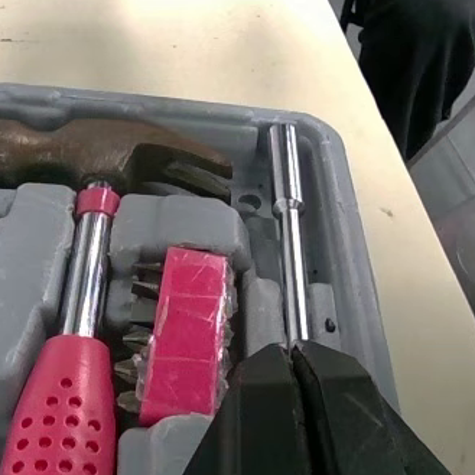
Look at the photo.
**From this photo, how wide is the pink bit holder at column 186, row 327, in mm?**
18 mm

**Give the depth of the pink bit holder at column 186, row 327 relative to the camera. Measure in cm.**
13.3 cm

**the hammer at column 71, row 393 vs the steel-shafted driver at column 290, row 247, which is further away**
The steel-shafted driver

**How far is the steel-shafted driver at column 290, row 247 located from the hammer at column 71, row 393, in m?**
0.069 m

